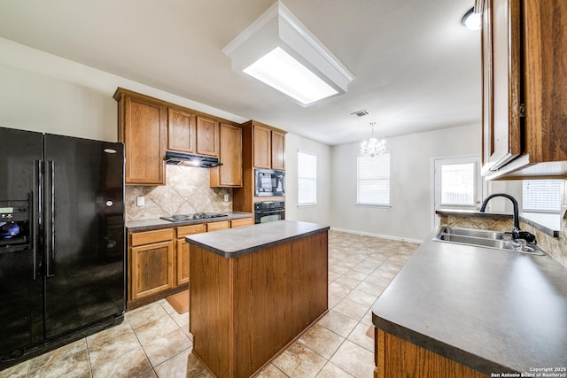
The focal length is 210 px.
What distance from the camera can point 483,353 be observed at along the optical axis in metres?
0.52

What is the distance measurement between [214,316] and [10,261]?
163cm

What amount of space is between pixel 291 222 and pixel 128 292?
194cm

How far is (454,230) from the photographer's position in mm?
2094

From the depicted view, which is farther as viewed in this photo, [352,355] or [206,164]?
[206,164]

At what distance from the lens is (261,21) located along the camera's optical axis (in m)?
1.59

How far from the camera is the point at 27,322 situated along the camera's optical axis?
5.44 feet

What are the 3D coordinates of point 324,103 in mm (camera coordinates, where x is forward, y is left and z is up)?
(3201, -620, 1293)

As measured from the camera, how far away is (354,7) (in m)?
1.51

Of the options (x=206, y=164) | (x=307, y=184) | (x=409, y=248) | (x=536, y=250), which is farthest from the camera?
(x=307, y=184)

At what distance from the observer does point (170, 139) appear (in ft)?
9.46

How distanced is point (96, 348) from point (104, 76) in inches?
106

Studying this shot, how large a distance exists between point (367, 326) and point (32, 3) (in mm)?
3685

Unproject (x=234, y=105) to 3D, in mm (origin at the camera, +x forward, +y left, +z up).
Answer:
(3256, 753, 1275)

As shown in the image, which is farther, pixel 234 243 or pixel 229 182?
pixel 229 182

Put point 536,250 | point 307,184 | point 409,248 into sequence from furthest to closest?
point 307,184
point 409,248
point 536,250

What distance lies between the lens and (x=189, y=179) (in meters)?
3.39

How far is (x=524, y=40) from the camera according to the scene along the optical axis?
1.61ft

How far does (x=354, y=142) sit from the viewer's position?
5.84 meters

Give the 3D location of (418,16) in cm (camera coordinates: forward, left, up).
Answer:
(160, -102, 130)

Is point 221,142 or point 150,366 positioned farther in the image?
point 221,142

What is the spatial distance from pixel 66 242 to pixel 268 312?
6.03 feet

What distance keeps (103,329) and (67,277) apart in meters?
0.61
